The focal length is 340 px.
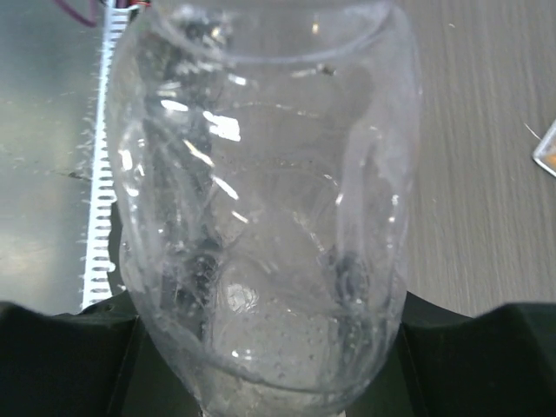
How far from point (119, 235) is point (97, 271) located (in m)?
0.043

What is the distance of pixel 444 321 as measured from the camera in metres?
0.066

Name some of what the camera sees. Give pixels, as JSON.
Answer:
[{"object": "clear bottle", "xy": [261, 217]}]

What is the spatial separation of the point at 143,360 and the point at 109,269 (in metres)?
0.331

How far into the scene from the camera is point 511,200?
378 mm

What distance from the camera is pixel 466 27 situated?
406 millimetres

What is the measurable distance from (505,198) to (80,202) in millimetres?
470

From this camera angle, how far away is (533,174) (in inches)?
15.08

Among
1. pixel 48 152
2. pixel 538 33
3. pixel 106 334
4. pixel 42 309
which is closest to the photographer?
pixel 106 334

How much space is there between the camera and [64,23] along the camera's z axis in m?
0.395

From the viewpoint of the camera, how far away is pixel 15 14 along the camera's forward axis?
39.5cm

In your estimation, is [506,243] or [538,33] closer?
[506,243]

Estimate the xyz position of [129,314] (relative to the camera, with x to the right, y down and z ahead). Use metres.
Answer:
(-0.033, 0.023, 0.074)

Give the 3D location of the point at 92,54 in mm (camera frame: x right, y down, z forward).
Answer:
(-217, -178, 390)

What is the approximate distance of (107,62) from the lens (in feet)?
1.278

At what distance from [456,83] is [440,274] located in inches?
8.77

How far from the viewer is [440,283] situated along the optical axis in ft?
1.195

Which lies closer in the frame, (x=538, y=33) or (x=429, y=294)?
(x=429, y=294)
